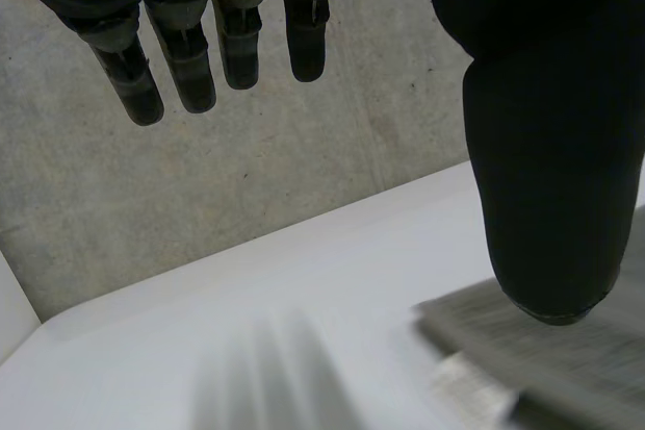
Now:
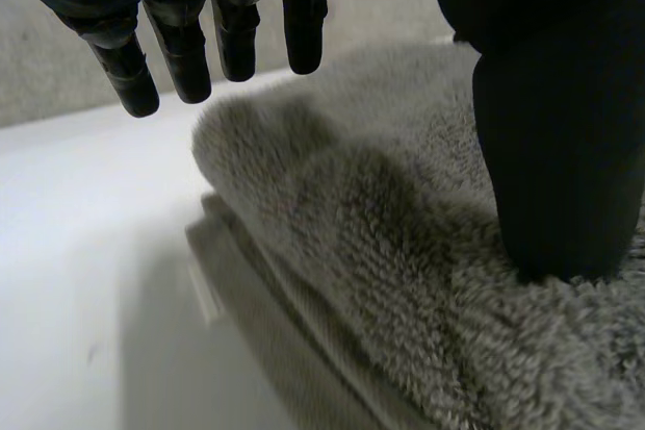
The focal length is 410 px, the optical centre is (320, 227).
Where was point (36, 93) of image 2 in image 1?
[251, 218]
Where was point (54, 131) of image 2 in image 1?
[269, 247]
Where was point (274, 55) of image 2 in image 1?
[436, 159]
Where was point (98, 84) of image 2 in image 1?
[295, 204]
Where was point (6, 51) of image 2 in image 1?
[233, 189]
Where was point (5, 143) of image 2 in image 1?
[235, 261]
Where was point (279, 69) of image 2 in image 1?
[441, 169]
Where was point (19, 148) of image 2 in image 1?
[248, 264]
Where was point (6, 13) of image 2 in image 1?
[235, 160]
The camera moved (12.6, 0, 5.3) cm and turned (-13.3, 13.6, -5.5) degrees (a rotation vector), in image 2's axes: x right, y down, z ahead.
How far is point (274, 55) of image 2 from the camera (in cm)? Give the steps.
In image 1: (436, 159)
Lens distortion: small
Without the rotation = (436, 159) rotated by (13.3, -13.6, 5.5) degrees = (350, 68)
Parallax in x = 350 - 274 = 76 px
Pixels from centre = 350 - 320 = 30 px
Depth = (focal length * move right - pixels from centre * move ahead) / parallax = (410 * 12.6 - 30 * 5.3) / 76 = (5166 - 159) / 76 = 5007 / 76 = 65.9 cm
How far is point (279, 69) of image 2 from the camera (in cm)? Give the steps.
In image 1: (441, 169)
Lens distortion: small
Without the rotation = (441, 169) rotated by (13.3, -13.6, 5.5) degrees = (354, 79)
Parallax in x = 354 - 279 = 75 px
Pixels from centre = 354 - 320 = 34 px
Depth = (focal length * move right - pixels from centre * move ahead) / parallax = (410 * 12.6 - 34 * 5.3) / 75 = (5166 - 180.2) / 75 = 4985.8 / 75 = 66.5 cm
